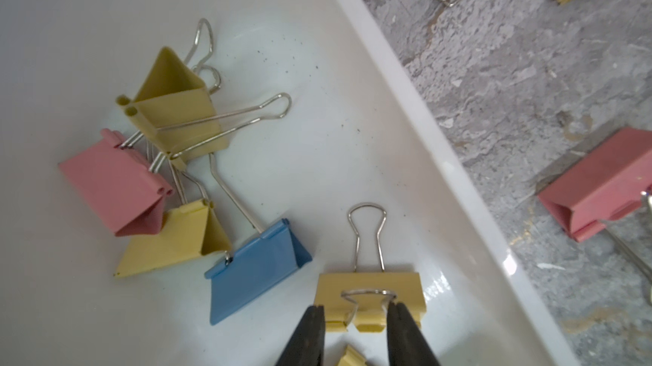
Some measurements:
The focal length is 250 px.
Q1. If the camera swivels sideways, in which direction, right or left, does the pink clip seen at (124, 193) get centred before it is lost?
A1. left

Q2. Turned a quarter turn counterclockwise, would the yellow binder clip seen at (348, 292) sit above the pink clip seen at (124, 193) in the picture?
A2. yes

Q3. Calling sorted(objects, key=lambda o: o.y) on pixel coordinates with y pointing down, which is last, the yellow binder clip seen at (348, 292) or the pink clip seen at (124, 193)?
A3. the yellow binder clip

